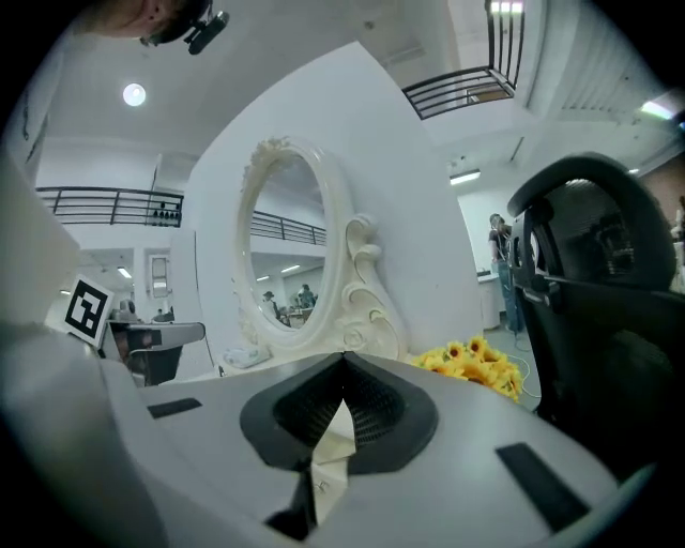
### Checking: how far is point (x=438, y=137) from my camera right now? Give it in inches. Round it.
10 in

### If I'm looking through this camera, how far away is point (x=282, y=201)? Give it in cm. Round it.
50 cm

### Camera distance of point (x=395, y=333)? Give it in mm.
268 mm

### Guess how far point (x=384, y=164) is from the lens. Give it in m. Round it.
0.31 m

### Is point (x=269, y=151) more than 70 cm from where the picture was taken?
No

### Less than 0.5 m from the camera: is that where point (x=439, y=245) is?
Yes

